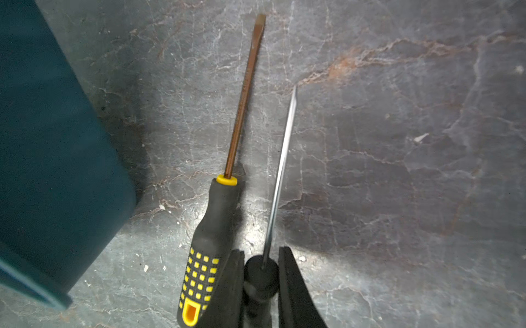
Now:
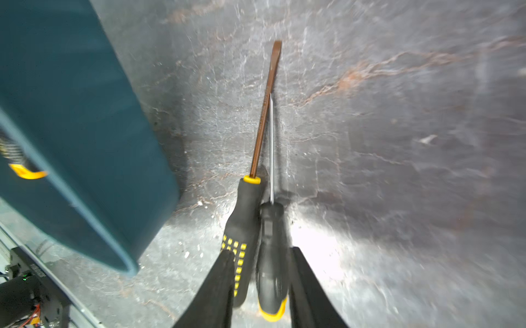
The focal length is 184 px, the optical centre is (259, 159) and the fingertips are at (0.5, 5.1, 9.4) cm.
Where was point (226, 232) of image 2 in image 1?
[194, 244]
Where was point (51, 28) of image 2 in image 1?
out of view
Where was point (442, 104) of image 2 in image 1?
[437, 100]
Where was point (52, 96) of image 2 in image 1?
out of view
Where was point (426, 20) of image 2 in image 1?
[426, 5]
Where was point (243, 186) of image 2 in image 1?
[216, 188]
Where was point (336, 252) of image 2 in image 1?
[320, 260]
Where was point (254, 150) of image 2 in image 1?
[230, 146]
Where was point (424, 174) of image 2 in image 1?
[416, 175]
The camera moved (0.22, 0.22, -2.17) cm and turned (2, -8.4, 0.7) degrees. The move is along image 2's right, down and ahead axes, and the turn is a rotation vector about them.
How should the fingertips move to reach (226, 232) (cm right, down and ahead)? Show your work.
Match in image 1: (194, 244)
Lens distortion: small
Without the rotation = (194, 244) rotated by (-2, 8.4, -0.7) degrees = (223, 249)
Shift in y = 249 - 232 = 17 px
Pixels from centre = 249 - 159 = 90 px
Depth = (focal length * move down - pixels from centre * move ahead) / shift = (184 * 0.22 - 90 * (-2.17)) / 17 = (40.48 - (-195.3)) / 17 = 235.78 / 17 = 13.9 cm
Right of the camera ≈ -2.5 cm
Down from the camera ≈ 5.2 cm
Offset = (right, down, depth) - fingertips = (-2.5, 5.2, 13.9) - (0.5, 5.1, 9.4) = (-3.0, 0.1, 4.5) cm
Between the fingers? no
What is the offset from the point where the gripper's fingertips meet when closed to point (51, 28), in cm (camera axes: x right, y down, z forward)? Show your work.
Match in image 1: out of view, so can't triangulate
Estimated depth ≈ 8.3 cm
Right of the camera ≈ -9.5 cm
Down from the camera ≈ -5.5 cm
Offset = (right, down, depth) - fingertips = (-9.5, -5.5, 8.3) - (0.5, 5.1, 9.4) = (-10.0, -10.6, -1.1) cm
Between the fingers? no
